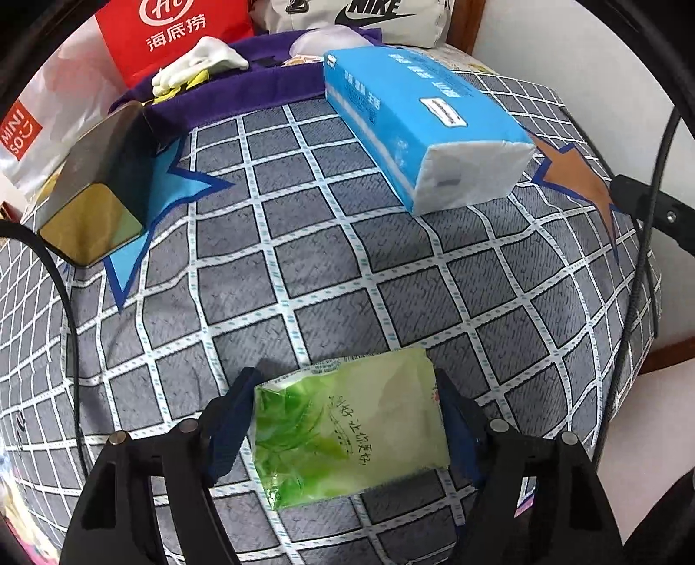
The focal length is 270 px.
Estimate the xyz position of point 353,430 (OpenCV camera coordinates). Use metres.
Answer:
(0.004, 0.046, 0.089)

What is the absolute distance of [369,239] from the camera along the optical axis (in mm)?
139

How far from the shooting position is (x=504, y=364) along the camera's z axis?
0.119 meters

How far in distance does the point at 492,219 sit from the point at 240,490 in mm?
212

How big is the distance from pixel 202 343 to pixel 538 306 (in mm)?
185

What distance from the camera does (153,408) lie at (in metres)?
0.108

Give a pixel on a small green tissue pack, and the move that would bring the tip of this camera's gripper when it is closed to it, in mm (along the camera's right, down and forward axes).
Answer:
[347, 430], offset (2, 12, -41)

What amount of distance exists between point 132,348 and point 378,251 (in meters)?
0.150

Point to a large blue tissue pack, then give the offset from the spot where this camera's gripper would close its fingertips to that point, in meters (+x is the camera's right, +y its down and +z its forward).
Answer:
[417, 130], offset (0.035, -0.114, -0.029)

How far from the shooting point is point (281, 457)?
0.086 m

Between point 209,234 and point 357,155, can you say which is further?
point 357,155

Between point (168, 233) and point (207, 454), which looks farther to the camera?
point (168, 233)

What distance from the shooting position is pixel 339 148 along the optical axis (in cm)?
17.2

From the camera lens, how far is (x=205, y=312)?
12.3cm

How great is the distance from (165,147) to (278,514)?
287mm

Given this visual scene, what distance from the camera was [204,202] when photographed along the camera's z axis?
150 mm

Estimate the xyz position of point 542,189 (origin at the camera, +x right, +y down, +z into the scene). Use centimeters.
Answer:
(16.6, -9.3, 16.1)

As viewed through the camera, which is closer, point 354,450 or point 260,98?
point 354,450

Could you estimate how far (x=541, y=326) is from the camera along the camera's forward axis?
0.399ft
